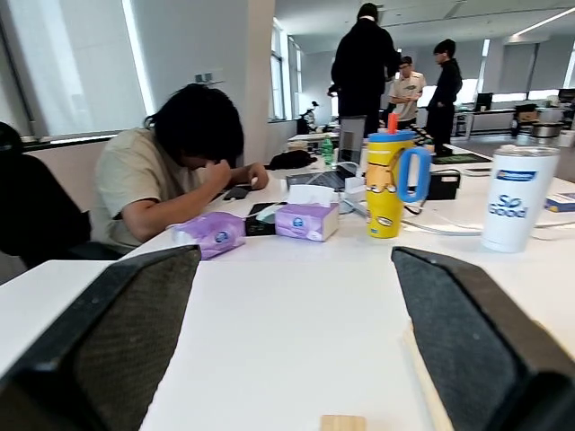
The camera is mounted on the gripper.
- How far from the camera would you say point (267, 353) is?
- 0.308 m
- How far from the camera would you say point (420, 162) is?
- 0.462 m
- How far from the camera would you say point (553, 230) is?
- 0.534 m
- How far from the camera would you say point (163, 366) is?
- 0.072 m
